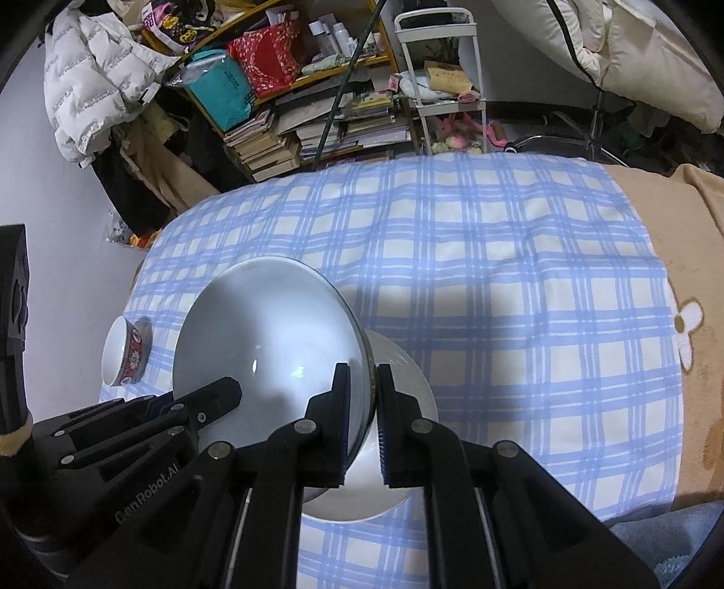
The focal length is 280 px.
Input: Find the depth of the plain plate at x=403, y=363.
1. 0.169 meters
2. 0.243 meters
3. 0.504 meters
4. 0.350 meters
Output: 1
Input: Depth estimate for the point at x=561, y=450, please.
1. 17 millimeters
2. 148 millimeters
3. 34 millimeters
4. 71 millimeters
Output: 2
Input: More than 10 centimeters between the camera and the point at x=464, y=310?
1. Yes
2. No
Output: 1
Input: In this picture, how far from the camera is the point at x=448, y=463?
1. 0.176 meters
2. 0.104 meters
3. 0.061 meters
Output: 3
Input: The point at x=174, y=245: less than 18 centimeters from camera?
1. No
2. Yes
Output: 1
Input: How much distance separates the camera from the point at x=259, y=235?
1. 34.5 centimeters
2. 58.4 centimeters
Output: 1
